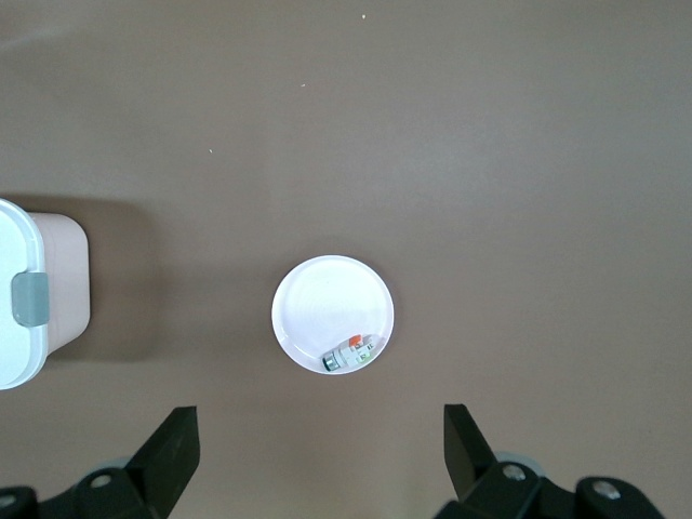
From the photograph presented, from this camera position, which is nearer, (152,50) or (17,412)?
(152,50)

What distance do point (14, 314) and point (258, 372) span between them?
32.6 cm

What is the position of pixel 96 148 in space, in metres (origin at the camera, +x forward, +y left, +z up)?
(0.623, 0.378, 0.169)

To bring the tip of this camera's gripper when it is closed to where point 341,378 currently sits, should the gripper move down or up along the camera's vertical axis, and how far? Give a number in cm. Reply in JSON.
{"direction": "down", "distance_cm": 12.6}

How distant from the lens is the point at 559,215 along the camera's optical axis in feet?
2.035

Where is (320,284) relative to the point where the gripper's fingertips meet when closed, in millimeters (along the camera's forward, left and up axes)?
(476, 31, 24)

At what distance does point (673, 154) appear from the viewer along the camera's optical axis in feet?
1.986

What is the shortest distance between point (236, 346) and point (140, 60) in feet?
1.477

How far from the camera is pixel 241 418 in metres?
0.671

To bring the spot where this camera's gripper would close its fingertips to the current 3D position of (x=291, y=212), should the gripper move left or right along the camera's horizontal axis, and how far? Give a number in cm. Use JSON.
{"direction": "left", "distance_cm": 7.5}

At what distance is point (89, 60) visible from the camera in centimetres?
60.8

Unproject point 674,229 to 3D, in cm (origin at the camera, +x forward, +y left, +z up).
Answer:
(61.9, -48.7, 4.7)

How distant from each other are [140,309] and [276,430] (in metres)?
0.289

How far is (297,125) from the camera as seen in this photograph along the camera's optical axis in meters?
0.613

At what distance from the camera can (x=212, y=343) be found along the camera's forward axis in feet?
2.154

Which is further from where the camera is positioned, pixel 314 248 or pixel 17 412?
pixel 17 412

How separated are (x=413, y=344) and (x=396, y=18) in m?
0.479

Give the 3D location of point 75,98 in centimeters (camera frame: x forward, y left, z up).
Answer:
(61.5, 40.5, 24.1)

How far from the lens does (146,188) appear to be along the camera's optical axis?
24.76 inches

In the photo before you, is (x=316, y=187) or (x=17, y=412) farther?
(x=17, y=412)

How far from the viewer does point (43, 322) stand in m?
0.503

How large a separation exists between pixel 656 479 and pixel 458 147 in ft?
2.032

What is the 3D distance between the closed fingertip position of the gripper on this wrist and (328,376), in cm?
51.0

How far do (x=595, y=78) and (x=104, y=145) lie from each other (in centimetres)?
72.6

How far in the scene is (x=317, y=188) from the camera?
2.047ft
